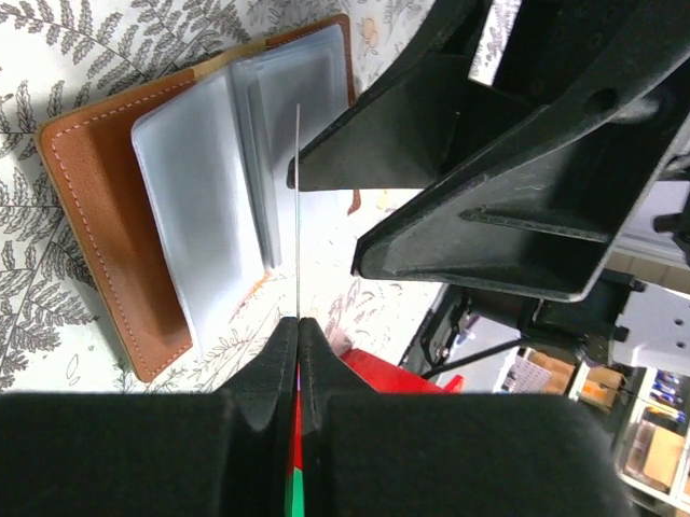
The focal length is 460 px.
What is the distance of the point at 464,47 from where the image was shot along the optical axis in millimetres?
191

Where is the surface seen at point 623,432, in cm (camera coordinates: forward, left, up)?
(311.5, -179.7, -112.9)

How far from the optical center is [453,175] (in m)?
0.14

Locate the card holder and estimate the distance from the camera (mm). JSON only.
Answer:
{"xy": [107, 248], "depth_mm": 138}

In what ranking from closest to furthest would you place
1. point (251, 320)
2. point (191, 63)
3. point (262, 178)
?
point (191, 63)
point (262, 178)
point (251, 320)

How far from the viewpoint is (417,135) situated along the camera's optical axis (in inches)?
7.99

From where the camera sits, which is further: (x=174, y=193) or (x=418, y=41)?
(x=418, y=41)

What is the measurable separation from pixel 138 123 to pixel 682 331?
0.43 m

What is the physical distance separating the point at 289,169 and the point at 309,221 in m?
0.05

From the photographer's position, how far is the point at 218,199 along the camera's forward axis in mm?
172

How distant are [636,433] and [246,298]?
3695 mm

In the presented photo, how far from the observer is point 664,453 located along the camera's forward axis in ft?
10.07

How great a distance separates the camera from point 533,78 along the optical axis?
18.2cm

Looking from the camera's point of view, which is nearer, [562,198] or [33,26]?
[33,26]

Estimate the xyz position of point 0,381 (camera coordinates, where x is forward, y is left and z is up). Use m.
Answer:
(0.136, 0.109, -0.039)

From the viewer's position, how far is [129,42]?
0.14 metres

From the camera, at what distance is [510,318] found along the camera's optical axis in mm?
475

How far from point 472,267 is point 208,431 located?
135 millimetres
